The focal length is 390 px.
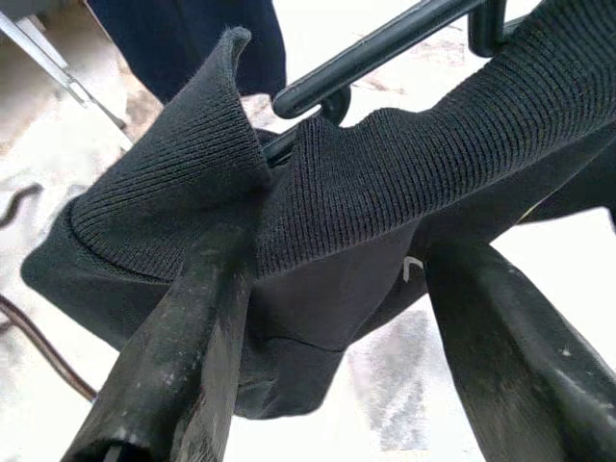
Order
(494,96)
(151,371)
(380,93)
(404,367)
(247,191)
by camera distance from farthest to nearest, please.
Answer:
(380,93) → (404,367) → (247,191) → (494,96) → (151,371)

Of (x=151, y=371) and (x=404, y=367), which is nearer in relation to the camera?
(x=151, y=371)

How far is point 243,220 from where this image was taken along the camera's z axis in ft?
0.33

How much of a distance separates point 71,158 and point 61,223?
112.8 cm

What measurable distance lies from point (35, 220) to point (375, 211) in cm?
114.1

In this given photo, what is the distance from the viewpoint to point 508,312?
64 mm

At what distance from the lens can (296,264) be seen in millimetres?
90

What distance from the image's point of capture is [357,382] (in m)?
0.73

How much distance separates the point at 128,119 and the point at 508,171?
3.897 ft

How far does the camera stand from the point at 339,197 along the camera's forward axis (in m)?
0.09

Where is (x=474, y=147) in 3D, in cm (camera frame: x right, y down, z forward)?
(3.1, -1.6, 7.5)

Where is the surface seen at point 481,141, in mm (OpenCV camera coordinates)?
(32, -17, 74)

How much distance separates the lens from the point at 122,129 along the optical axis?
1066 mm

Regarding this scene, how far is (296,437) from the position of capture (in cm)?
70.8

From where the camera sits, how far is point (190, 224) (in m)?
0.10

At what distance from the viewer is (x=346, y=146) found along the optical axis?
0.09 m

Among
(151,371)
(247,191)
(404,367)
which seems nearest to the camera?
(151,371)

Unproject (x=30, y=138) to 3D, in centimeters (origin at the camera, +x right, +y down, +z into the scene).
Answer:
(-81.5, -27.1, 110.9)

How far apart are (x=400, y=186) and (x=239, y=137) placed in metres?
0.04

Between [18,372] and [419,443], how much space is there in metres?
0.82

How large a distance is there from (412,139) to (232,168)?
1.64 inches

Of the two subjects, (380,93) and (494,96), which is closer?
(494,96)

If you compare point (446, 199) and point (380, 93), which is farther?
point (380, 93)
